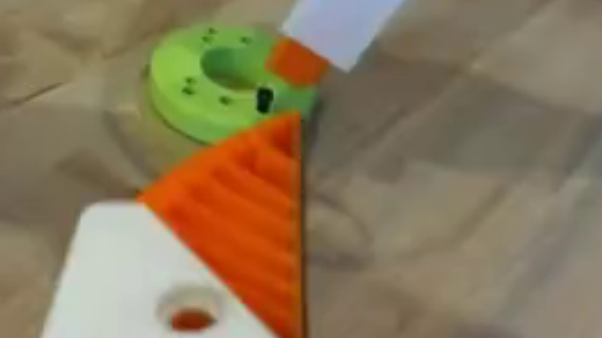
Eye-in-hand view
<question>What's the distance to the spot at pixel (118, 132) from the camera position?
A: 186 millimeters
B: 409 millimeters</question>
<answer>B: 409 millimeters</answer>
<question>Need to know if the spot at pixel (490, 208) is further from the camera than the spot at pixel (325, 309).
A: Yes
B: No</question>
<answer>A: Yes</answer>
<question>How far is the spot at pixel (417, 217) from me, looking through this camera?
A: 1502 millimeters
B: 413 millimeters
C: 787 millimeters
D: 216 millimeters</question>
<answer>B: 413 millimeters</answer>
